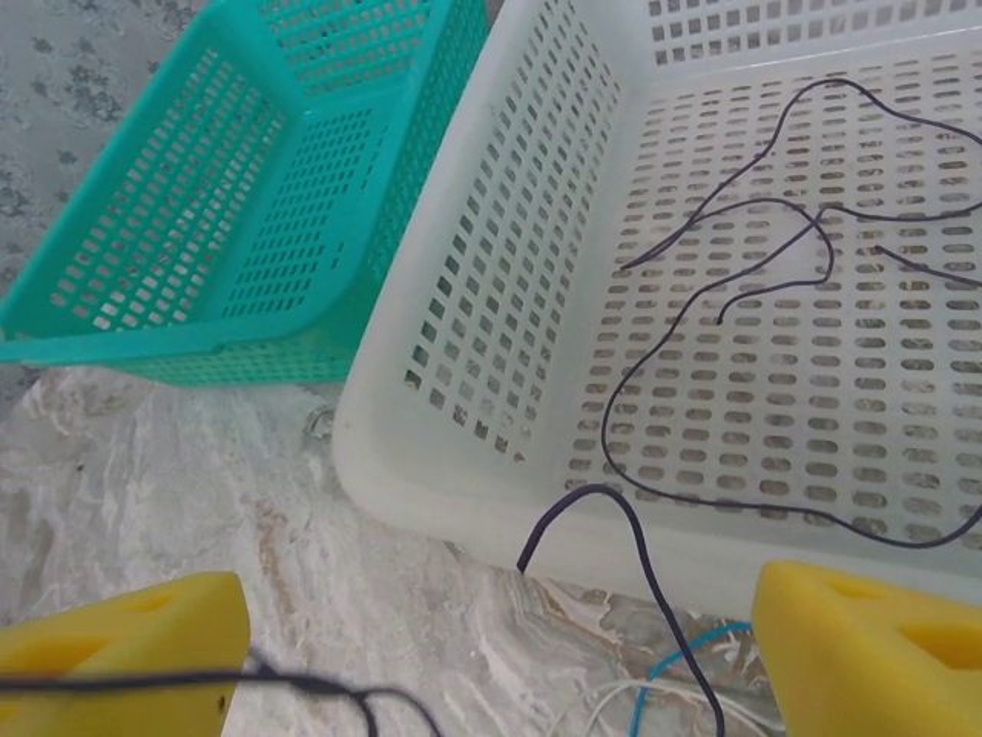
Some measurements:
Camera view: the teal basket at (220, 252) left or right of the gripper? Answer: Easy: left.
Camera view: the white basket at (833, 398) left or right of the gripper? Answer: Easy: right.
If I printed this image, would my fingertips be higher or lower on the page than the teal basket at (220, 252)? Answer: In the image, the fingertips appear lower than the teal basket at (220, 252).
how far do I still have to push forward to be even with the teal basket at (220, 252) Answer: 38.4 centimetres along the approach axis.
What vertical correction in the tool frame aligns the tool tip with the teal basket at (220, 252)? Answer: For the arm to point straight at the teal basket at (220, 252), its up/down shift in the tool frame is 4.2 centimetres down.
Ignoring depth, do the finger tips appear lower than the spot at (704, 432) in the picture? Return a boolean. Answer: True.
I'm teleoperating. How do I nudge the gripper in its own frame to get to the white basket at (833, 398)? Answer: Shift 13.6 centimetres right, 4.0 centimetres down and 14.0 centimetres forward.
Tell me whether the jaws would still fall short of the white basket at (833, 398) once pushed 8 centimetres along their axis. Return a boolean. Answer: true
